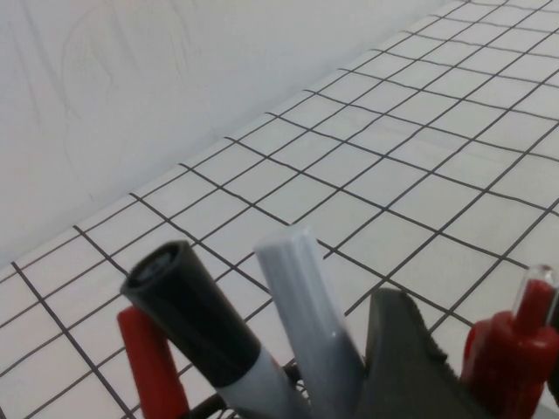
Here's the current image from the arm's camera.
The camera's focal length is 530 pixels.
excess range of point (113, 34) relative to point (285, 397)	10.0 inches.
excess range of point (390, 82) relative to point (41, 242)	3.7 inches.
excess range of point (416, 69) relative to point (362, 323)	8.7 inches.
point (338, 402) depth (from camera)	4.7 inches.
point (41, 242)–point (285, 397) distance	13.0 inches.
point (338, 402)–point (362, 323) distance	6.5 inches.
